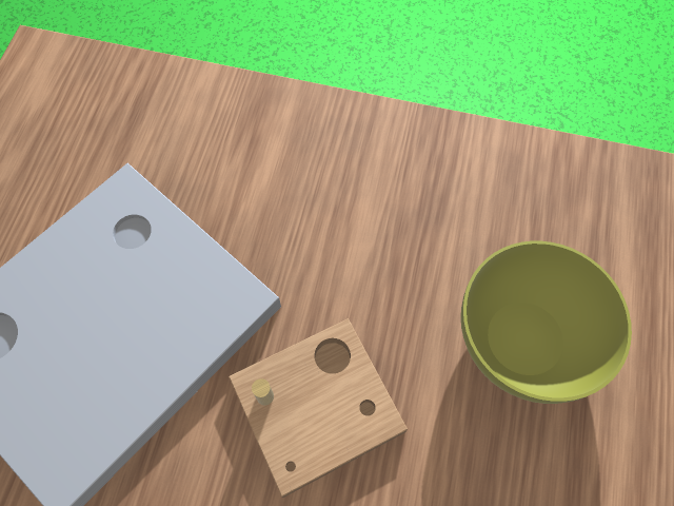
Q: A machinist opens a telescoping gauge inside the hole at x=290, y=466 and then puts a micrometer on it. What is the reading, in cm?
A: Roughly 0.5 centimeters
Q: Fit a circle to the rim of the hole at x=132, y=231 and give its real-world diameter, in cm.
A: Roughly 2.3 centimeters
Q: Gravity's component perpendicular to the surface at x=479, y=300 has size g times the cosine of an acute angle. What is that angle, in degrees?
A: Roughly 53°
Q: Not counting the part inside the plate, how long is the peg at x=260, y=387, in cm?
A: Roughly 2.4 centimeters
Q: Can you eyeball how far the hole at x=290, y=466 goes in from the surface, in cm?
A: Roughly 0.5 centimeters
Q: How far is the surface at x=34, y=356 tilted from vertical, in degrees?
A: Roughly 90°
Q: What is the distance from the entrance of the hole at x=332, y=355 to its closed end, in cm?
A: Roughly 1.1 centimeters
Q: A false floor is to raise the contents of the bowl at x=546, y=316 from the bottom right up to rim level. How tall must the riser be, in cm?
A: Roughly 4.1 centimeters
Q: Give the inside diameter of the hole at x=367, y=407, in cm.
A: Roughly 0.9 centimeters
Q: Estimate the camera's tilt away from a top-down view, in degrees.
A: Roughly 24°
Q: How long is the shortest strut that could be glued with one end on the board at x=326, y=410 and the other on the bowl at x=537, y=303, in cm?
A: Roughly 5.0 centimeters
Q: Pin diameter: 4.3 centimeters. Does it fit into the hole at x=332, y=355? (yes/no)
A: No
